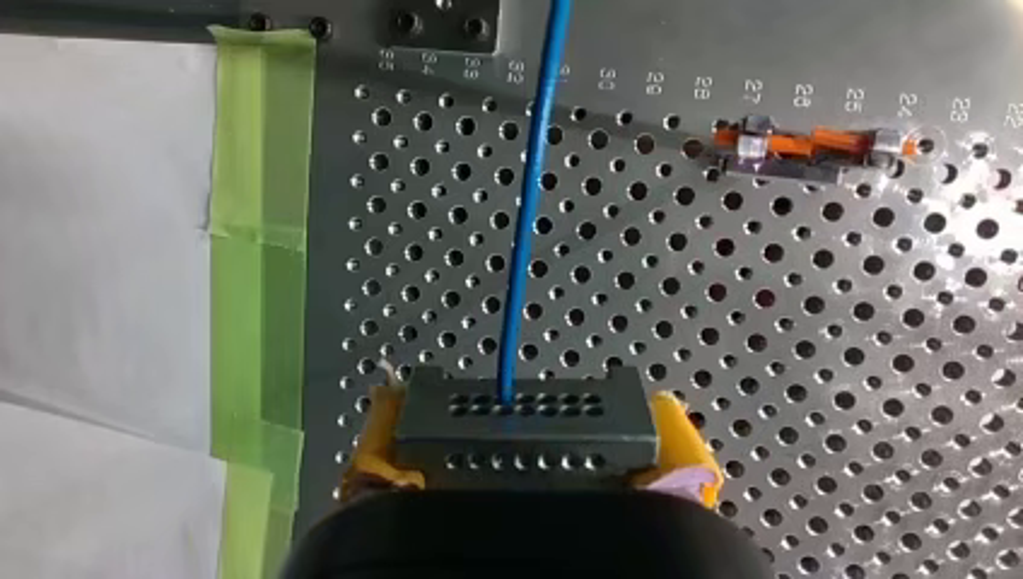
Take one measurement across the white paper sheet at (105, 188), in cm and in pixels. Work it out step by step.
True size ≈ 20.0 cm
Edge pixels: (102, 424), (107, 43)
Size in the image = √((107 − 102)² + (424 − 43)²) = 381 px
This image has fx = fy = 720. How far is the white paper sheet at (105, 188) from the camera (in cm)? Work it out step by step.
Depth = focal length × true size / size in the image = 720 × 20.0 / 381 = 37.8 cm
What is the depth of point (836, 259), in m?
0.308
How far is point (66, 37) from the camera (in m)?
0.359
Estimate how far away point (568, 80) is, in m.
0.315
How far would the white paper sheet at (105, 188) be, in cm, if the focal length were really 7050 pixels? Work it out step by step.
Depth = focal length × true size / size in the image = 7050 × 20.0 / 381 = 370.1 cm
